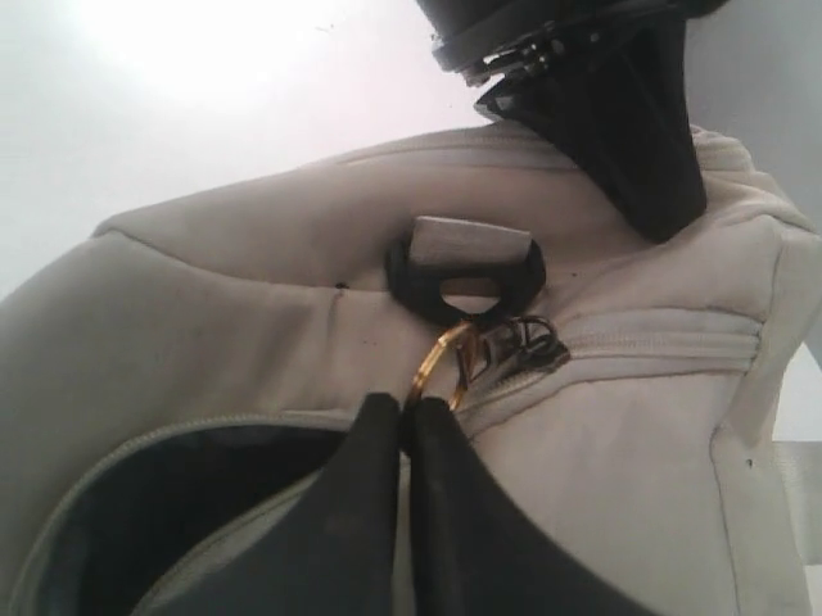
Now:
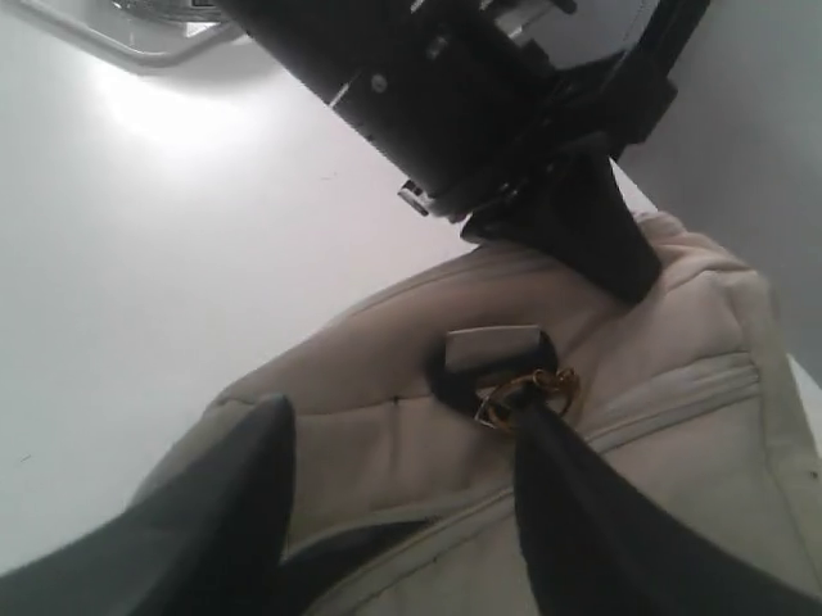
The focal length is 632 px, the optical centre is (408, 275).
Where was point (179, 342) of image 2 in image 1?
[127, 179]
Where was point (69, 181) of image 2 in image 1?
out of view
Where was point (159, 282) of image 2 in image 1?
[114, 112]
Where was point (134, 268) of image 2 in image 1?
[87, 91]
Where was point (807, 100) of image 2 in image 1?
out of view
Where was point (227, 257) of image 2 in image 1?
[196, 99]
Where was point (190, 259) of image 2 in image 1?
[153, 94]
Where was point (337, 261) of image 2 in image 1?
[318, 126]
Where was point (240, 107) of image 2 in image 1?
out of view
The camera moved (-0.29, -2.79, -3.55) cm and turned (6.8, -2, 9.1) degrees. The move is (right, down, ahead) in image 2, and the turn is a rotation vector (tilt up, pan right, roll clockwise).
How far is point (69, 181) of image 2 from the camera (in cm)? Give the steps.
Same point in image 1: out of view, so can't triangulate
Depth ≈ 47.2 cm
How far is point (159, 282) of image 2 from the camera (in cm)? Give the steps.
Same point in image 1: (114, 112)
Lens distortion: small
Without the rotation = (114, 112) rotated by (-6.8, 2, -9.1) degrees = (130, 236)
Parallax in y = 236 − 282 = -46 px
Pixels from centre = 236 − 275 = -39 px
Depth = (focal length × move down − pixels from centre × move ahead) / parallax = (632 × (-2.79) − (-39) × (-3.55)) / (-46) = (-1763.28 − 138.45) / (-46) = -1901.73 / (-46) = 41.3 cm
